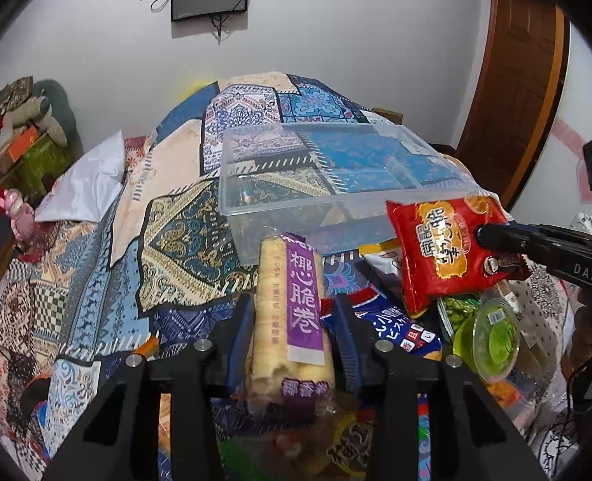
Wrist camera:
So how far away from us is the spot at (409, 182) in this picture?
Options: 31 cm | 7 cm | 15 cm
31 cm
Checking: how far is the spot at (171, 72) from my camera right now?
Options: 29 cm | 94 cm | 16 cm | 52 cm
94 cm
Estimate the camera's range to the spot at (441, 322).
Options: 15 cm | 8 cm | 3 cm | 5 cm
15 cm
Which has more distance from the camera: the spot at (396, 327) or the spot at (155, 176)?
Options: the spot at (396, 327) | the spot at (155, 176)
the spot at (155, 176)
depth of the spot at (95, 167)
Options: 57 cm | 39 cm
57 cm
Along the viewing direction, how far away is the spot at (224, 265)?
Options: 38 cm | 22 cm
22 cm
